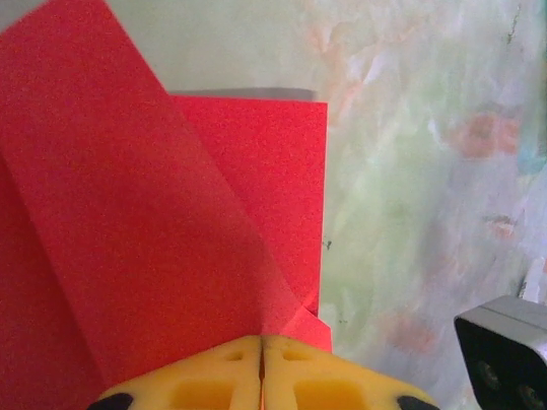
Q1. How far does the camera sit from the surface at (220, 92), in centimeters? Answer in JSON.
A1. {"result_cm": 8.0}

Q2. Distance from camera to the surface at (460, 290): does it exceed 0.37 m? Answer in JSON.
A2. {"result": false}

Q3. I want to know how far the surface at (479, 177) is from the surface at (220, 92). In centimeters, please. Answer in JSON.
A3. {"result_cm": 17.1}

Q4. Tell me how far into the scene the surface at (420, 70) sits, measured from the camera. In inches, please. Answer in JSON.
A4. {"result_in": 5.6}

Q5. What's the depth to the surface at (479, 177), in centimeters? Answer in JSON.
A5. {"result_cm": 20.5}

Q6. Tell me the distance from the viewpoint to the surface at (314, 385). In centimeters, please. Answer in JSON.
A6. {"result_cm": 7.0}

